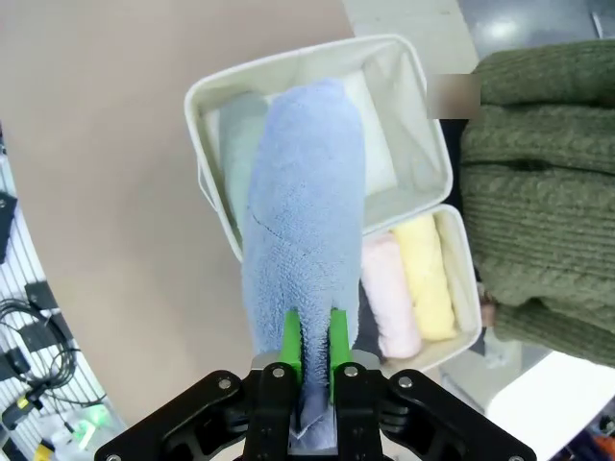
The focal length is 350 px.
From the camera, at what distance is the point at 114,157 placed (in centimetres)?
44.3

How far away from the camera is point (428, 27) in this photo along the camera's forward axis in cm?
138.4

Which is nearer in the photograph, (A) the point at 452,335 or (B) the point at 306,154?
(B) the point at 306,154

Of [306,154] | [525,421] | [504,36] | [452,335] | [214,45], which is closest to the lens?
[306,154]

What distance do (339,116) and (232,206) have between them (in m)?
0.215

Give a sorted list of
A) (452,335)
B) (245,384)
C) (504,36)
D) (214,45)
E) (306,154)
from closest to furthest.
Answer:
(245,384), (306,154), (214,45), (452,335), (504,36)

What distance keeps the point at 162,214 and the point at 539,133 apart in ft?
1.739

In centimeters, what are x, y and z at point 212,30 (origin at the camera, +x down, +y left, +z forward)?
(-31.0, 14.1, 44.0)

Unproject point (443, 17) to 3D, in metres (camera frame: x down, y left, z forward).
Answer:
(-1.098, -0.672, 1.394)

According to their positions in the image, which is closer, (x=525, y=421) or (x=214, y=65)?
(x=214, y=65)

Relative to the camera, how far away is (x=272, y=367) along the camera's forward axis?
0.107 metres

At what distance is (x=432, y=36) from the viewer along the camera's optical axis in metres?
1.397

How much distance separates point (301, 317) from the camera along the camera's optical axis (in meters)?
0.141

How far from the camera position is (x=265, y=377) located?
0.102 m

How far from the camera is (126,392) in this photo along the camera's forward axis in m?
0.505

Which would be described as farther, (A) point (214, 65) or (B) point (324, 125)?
(A) point (214, 65)

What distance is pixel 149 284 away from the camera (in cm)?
48.6

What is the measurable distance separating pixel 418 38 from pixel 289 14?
1.222 metres

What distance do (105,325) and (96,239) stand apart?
0.139 meters

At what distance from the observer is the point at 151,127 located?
448 millimetres

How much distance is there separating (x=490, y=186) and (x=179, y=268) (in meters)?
0.469

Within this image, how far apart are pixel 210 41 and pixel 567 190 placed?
20.72 inches

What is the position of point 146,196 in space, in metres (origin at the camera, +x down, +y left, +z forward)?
(-0.061, 0.233, 0.464)
